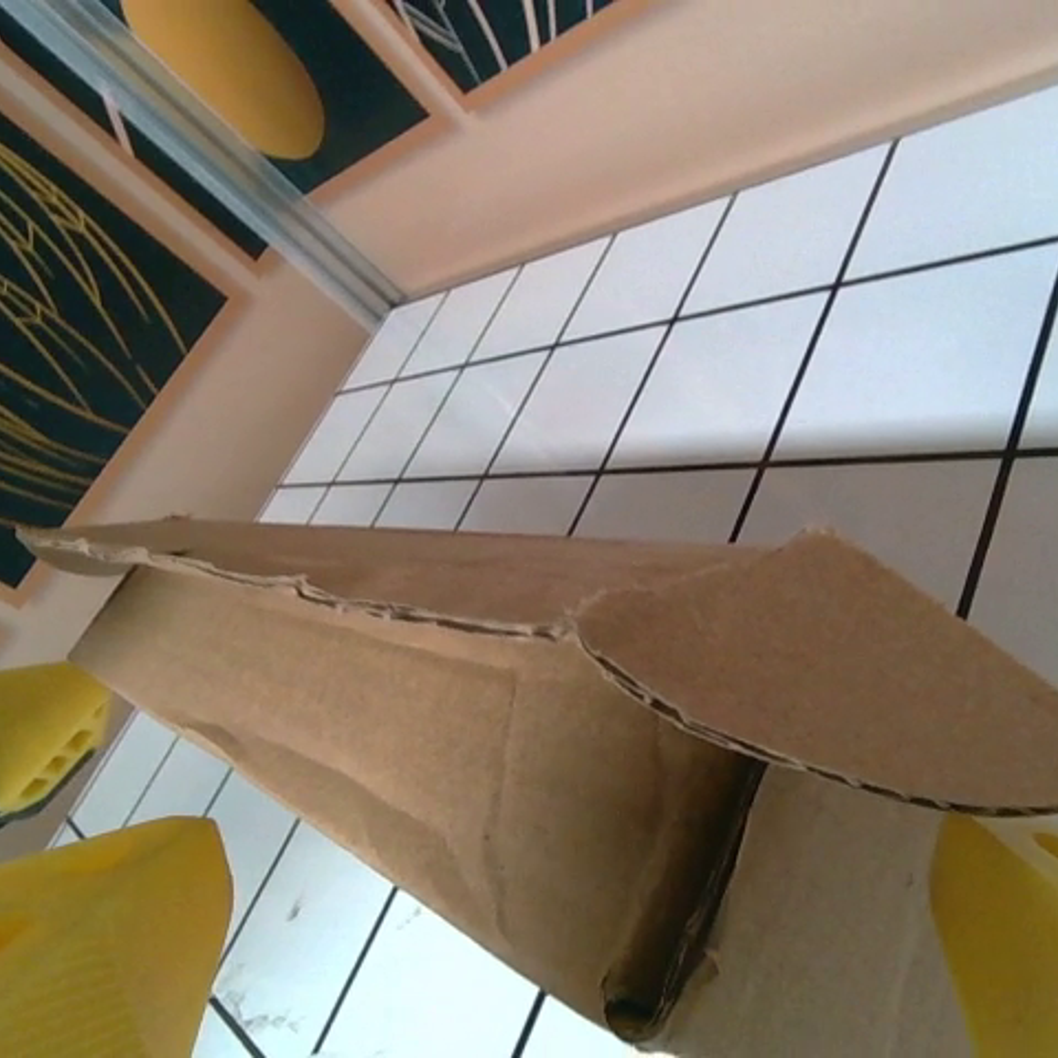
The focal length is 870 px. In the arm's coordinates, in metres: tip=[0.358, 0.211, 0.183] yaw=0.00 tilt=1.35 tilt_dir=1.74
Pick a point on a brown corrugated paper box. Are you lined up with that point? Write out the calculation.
Brown corrugated paper box: at (664, 770)
Going straight down, the gripper lands at: (631, 891)
Error right in the image ≈ 0.006 m
Error up in the image ≈ 0.013 m
Image right, in the arm's axes = (cos(yaw), sin(yaw)) = (cos(0.00), sin(0.00)) = (1.000, 0.000)
Image up, in the arm's axes = (-sin(yaw), cos(yaw)) = (0.000, 1.000)
Move = error right · image right + error up · image up = 0.006 · (1.000, 0.000) + 0.013 · (0.000, 1.000) = (0.006, 0.013) m
New position = tip + move = (0.358, 0.211) + (0.006, 0.013) = (0.364, 0.224) m
Distance to move = √(0.006² + 0.013²) = 0.014 m
Lined up (within 0.02 m)? 0.014 < 0.02, so yes
